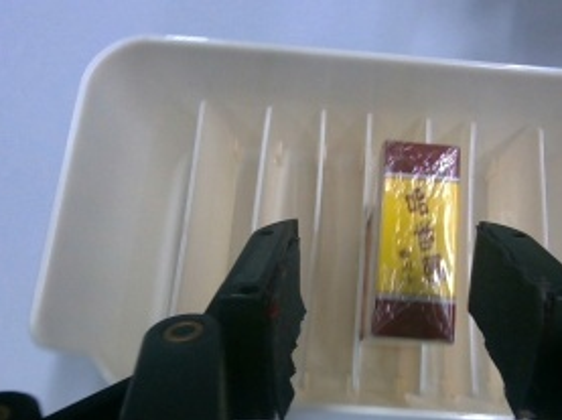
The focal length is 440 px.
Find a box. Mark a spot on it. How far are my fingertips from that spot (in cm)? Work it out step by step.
Where the fingertips would meet: pixel (384, 273), depth ≈ 11.4 cm
Box: pixel (414, 240), depth ≈ 12.4 cm
Ahead = object depth - fingertip depth = 12.4 - 11.4 = 1.0 cm
Right of the fingertips ≈ 0.9 cm
Down from the fingertips ≈ -0.8 cm
Total distance = √(ahead² + right² + down²) = √(1.0² + 0.9² + (-0.8)²) = 1.6 cm
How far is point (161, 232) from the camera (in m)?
0.232
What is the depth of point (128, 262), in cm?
20.1
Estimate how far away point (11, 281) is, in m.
0.246
